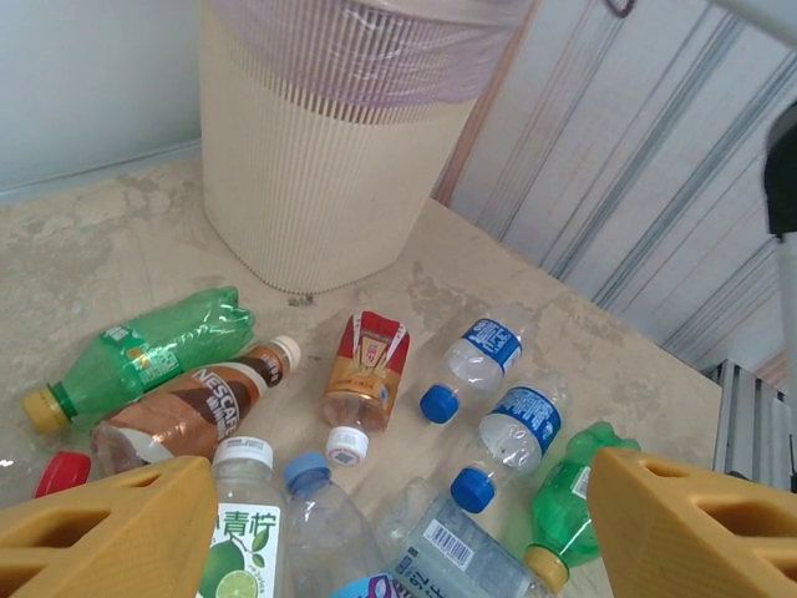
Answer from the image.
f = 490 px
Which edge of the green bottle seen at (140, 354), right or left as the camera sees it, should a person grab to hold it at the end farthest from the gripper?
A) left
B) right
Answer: A) left
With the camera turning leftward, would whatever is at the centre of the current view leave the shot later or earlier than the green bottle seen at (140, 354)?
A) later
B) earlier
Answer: B) earlier
